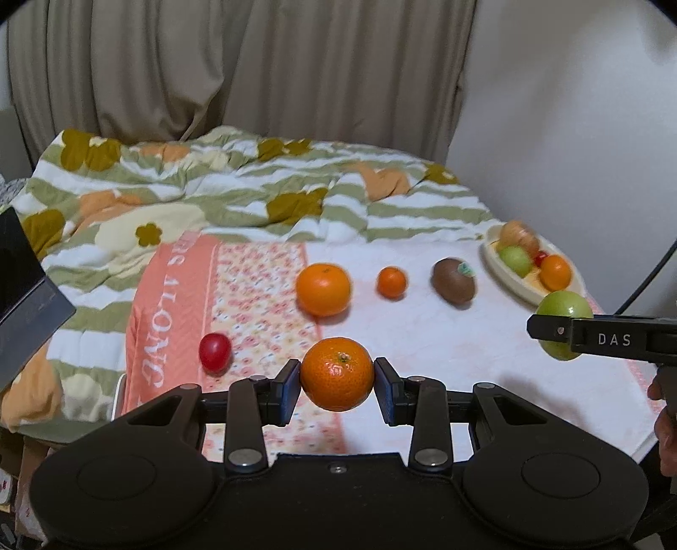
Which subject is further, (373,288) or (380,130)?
(380,130)

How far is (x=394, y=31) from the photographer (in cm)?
102.1

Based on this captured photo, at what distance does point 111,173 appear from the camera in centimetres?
71.7

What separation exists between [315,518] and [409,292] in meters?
0.341

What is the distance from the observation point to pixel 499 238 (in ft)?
1.488

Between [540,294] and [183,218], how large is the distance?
0.736 meters

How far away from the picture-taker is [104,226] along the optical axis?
59.0cm

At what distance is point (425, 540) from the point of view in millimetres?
39

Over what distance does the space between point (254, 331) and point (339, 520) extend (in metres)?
0.265

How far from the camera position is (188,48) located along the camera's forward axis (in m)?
0.818

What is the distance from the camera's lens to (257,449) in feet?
0.215

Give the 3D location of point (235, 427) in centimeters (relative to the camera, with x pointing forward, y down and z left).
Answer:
(7.5, 3.4, 2.7)

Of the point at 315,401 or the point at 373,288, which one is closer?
the point at 315,401

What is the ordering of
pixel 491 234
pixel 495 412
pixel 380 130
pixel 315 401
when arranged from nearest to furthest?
pixel 495 412 < pixel 315 401 < pixel 491 234 < pixel 380 130

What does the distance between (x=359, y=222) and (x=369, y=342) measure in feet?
1.671

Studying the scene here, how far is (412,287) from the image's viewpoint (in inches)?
14.86

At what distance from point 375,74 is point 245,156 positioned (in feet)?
2.437

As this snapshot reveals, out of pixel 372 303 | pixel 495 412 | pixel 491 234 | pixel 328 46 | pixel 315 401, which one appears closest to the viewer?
pixel 495 412

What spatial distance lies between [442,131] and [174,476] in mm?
1643

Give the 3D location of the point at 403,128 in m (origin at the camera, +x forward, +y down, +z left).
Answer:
(1.443, -0.863, -0.332)

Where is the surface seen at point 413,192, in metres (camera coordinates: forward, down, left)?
(1.013, -0.350, -0.253)

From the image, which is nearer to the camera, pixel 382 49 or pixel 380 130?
pixel 382 49

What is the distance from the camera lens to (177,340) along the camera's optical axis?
26.9cm
